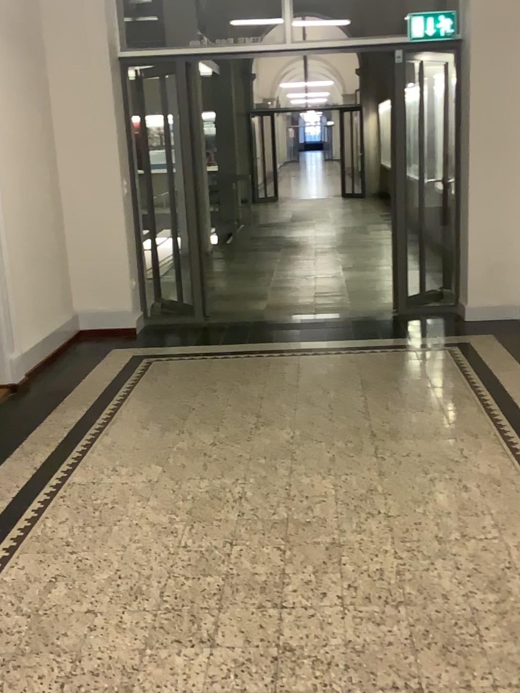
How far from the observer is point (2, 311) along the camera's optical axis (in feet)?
16.2

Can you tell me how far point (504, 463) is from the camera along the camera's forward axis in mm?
3583

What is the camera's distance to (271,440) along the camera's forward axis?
403 cm

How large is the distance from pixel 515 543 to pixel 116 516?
1.55 m

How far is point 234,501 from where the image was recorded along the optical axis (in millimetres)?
3389

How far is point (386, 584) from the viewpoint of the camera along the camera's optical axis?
2.71 metres

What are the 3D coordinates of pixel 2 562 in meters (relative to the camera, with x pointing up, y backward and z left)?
(-0.78, -3.00, 0.93)

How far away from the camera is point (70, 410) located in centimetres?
461

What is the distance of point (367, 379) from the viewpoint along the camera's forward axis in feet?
16.0

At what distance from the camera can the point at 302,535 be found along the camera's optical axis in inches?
121

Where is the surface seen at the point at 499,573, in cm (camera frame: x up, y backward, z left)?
(-76, -272, -81)

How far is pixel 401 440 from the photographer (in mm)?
3923

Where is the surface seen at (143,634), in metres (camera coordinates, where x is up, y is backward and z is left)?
(-0.88, -2.53, 0.36)
